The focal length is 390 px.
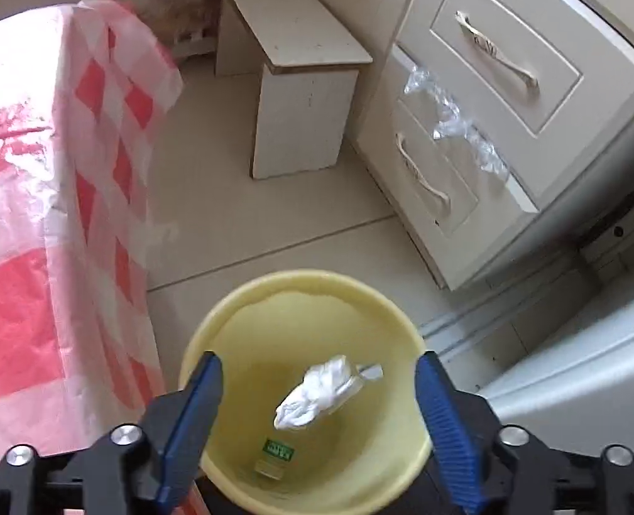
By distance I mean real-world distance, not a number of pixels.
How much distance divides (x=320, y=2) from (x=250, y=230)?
476 mm

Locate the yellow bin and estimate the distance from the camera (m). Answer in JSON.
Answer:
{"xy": [218, 336], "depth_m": 0.317}

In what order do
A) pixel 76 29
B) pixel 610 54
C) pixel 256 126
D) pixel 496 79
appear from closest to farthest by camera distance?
1. pixel 76 29
2. pixel 610 54
3. pixel 496 79
4. pixel 256 126

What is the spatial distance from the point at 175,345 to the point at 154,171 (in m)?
0.334

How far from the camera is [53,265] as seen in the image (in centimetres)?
12.9

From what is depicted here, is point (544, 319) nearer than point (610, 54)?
No

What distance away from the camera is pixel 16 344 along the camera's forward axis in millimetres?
109

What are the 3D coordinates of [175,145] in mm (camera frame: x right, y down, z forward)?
(-279, -222, 707)

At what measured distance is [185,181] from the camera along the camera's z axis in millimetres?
669

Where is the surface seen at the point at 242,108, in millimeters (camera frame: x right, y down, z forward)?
(-162, -327, 792)

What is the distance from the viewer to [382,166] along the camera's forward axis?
65.0 cm

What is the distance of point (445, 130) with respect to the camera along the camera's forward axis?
0.461 m

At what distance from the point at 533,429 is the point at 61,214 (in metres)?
0.407

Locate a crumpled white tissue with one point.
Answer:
[322, 392]

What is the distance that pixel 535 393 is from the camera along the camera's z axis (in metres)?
0.325

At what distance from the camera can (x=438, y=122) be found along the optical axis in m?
0.484

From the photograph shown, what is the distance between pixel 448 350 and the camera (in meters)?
0.626

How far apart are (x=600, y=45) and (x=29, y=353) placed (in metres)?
0.466
